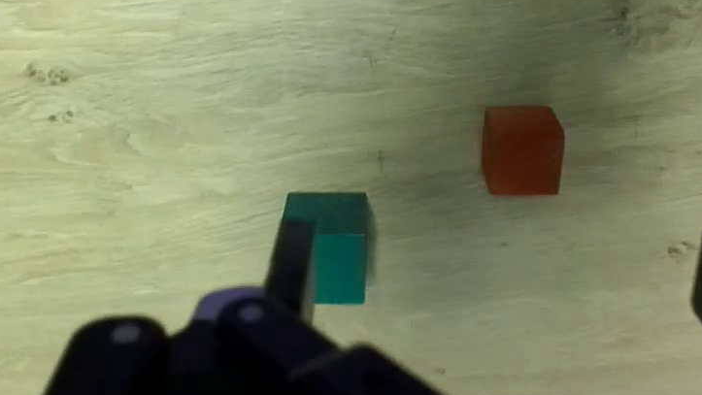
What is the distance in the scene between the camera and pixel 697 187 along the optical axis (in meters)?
0.44

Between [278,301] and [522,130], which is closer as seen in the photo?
[278,301]

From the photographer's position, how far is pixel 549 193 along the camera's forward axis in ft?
1.35

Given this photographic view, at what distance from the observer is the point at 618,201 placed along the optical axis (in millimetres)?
447

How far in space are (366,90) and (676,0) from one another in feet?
0.58

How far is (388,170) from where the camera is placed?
0.44 m

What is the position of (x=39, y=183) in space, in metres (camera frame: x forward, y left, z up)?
(0.455, 0.198, 0.009)

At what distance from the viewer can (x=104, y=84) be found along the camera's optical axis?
1.383ft

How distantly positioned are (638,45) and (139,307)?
0.36 m

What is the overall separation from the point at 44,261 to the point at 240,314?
416 mm

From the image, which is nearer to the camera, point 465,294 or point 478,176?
point 478,176

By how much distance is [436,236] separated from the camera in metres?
0.47

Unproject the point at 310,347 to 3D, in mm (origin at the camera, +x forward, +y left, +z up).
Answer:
(106, 6, -22)

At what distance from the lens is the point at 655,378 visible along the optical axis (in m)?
0.52

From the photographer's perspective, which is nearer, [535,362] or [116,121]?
[116,121]

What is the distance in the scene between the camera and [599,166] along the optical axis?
0.44 meters

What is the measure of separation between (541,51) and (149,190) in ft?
0.83

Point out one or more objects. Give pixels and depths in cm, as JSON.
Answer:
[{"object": "orange block", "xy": [522, 150], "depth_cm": 40.0}]
